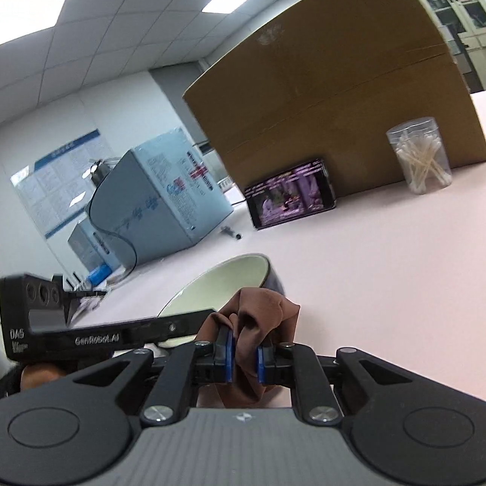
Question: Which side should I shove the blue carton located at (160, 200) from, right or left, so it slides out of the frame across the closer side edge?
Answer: right

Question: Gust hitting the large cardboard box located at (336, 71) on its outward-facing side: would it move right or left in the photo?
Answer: left

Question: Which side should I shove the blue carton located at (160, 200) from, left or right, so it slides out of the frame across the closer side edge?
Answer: right

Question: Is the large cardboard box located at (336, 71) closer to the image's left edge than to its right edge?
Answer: no

